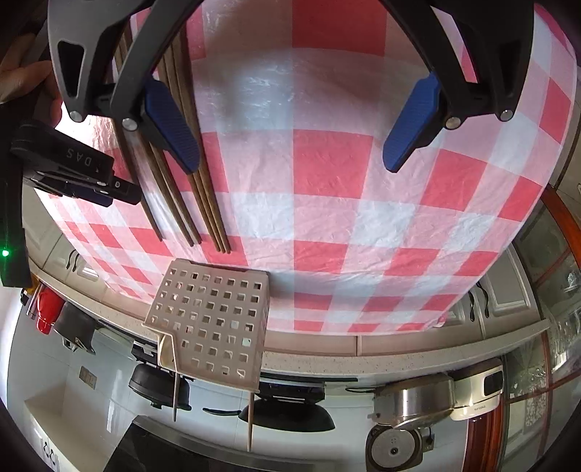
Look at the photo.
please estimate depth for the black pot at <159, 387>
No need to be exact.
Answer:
About 20 in from the camera.
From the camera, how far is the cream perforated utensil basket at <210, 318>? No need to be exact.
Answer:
9 in, roughly.
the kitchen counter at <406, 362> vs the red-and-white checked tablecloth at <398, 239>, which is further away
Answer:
It would be the kitchen counter.
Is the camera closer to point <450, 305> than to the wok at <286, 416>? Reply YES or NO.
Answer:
YES
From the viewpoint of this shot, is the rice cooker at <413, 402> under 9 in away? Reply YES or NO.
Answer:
NO
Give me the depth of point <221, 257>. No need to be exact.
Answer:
That's 11 in.
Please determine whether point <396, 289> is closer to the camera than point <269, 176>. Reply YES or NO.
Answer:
NO
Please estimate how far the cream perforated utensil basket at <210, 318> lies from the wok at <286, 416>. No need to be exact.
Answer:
The distance is about 19 in.
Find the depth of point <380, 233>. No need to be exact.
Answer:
Somewhere near 8 in.
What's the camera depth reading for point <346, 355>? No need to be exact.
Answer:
16 in, roughly.
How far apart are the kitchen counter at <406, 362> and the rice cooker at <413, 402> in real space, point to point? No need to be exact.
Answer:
It's about 11 in.
